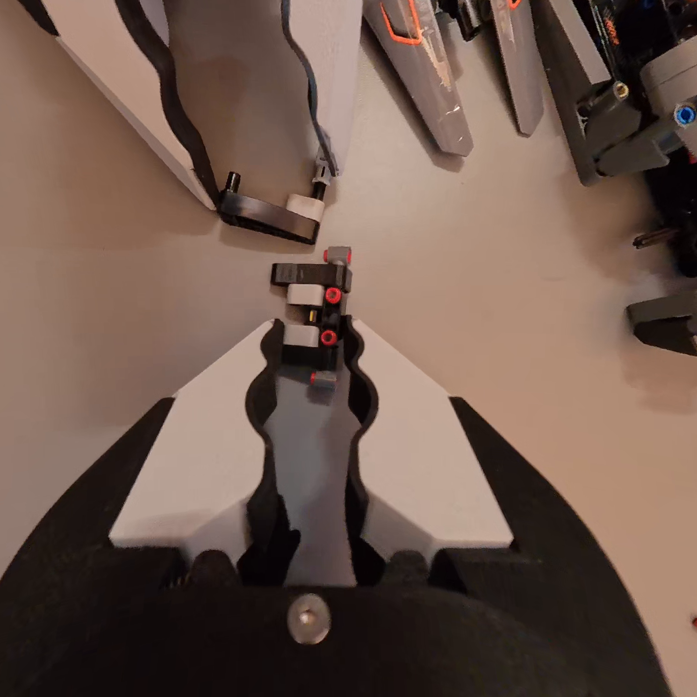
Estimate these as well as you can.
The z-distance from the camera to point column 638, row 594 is seventeen centimetres.
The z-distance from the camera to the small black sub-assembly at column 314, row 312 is fifteen centimetres.
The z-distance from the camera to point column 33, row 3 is nine centimetres.
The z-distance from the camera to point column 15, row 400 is fourteen centimetres.
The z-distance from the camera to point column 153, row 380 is fifteen centimetres.
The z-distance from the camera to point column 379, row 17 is fifteen centimetres.
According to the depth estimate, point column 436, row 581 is seven centimetres from the camera.
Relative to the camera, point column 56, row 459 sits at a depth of fourteen centimetres.
